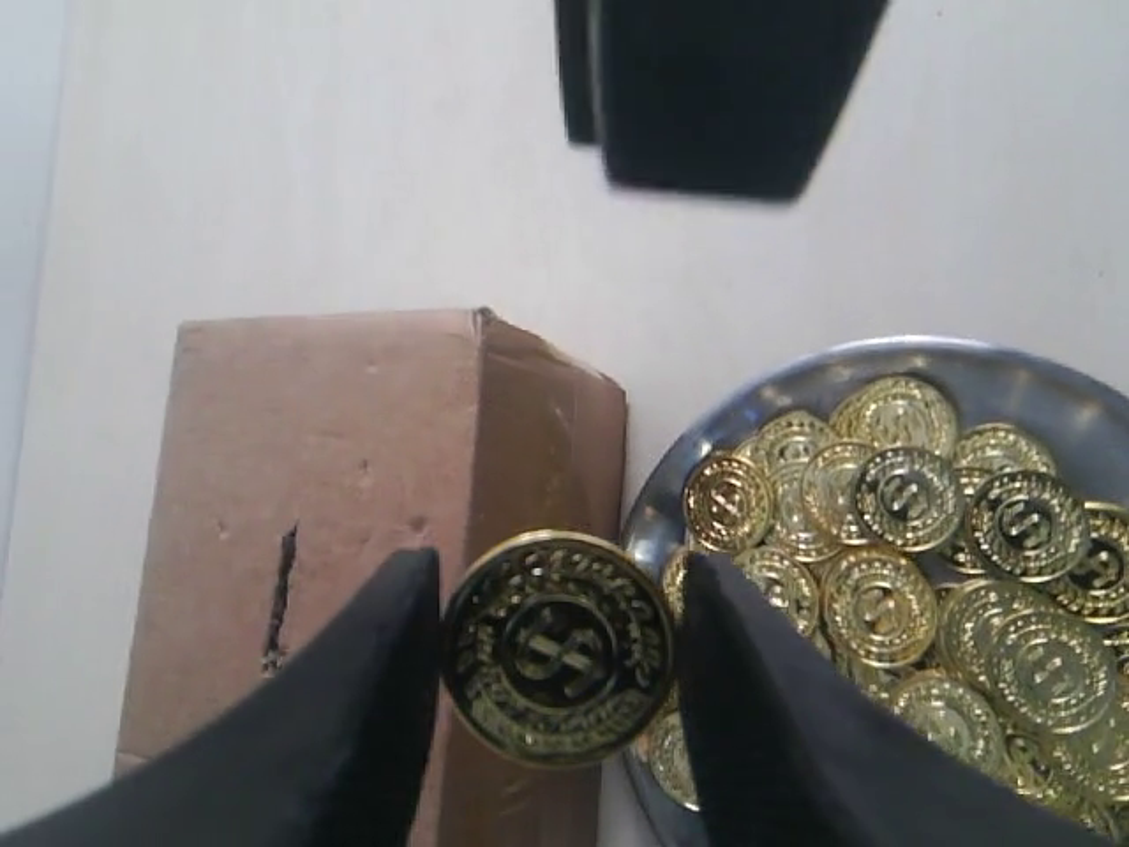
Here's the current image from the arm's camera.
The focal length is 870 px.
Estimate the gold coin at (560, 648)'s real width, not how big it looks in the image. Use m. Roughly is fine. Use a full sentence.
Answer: For the gold coin at (560, 648), the width is 0.03 m.
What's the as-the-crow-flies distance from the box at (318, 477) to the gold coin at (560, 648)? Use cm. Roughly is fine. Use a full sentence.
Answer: The straight-line distance between the box at (318, 477) and the gold coin at (560, 648) is 18 cm.
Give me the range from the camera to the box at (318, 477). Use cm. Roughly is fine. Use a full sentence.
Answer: The box at (318, 477) appears at a camera distance of 27 cm.
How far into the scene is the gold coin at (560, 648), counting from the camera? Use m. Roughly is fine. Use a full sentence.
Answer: The gold coin at (560, 648) appears at a camera distance of 0.11 m.
